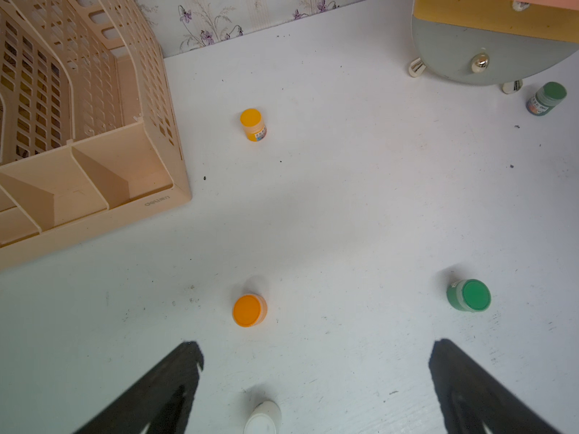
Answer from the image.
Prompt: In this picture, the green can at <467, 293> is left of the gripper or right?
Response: right

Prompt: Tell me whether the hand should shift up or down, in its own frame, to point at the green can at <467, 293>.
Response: down

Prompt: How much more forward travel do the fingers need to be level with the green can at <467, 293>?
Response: 5.7 inches

